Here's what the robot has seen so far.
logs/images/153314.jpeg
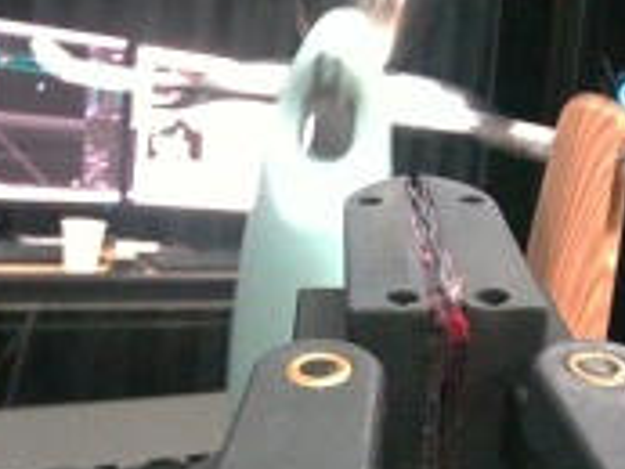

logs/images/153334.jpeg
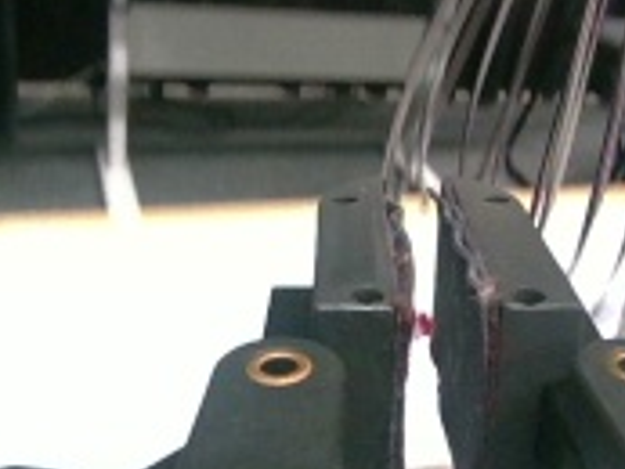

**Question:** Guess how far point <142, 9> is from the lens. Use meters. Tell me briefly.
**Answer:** From the viewpoint of this photo, point <142, 9> is 1.58 m away.

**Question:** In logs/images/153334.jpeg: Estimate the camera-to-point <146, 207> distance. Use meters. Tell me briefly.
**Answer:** Along the camera's viewing axis, point <146, 207> is 1.69 m out.

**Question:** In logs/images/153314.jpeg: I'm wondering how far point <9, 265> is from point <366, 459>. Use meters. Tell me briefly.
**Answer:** Going straight from point <366, 459> to point <9, 265> covers 1.40 m.

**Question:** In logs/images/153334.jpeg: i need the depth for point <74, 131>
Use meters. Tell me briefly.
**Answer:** Relative to the camera, point <74, 131> sits at a depth of 1.97 m.

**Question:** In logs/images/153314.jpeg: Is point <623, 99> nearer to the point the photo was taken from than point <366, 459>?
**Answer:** no

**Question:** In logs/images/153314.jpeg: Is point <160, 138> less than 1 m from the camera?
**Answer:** no

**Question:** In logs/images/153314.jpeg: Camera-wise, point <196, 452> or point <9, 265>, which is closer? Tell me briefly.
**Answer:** Comparing how far point <196, 452> and point <9, 265> are from the camera, the nearer is point <9, 265>.

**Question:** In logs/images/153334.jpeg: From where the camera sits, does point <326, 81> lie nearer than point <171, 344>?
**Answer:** no

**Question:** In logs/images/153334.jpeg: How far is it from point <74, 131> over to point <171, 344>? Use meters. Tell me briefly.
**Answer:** Straight-line distance, point <74, 131> to point <171, 344>: 1.74 m.

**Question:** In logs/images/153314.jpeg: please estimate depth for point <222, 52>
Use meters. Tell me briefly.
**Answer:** Looking through the camera, point <222, 52> is about 2.10 m away.

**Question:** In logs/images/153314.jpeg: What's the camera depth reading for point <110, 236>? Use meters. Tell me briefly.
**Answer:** The distance between the lens and point <110, 236> is 1.70 m.

